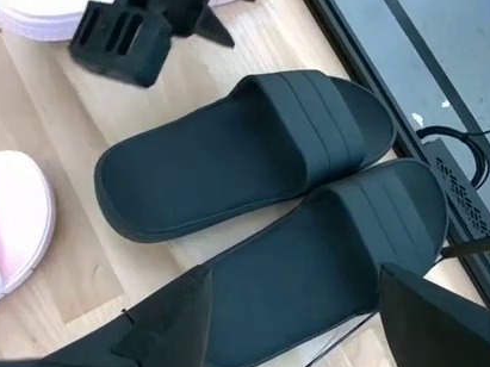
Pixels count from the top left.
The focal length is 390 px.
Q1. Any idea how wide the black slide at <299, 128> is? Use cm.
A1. 8.8 cm

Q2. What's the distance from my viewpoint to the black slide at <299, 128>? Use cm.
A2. 26.7 cm

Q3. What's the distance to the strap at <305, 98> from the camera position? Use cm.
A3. 27.9 cm

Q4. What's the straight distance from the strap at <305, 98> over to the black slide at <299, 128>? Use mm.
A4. 27 mm

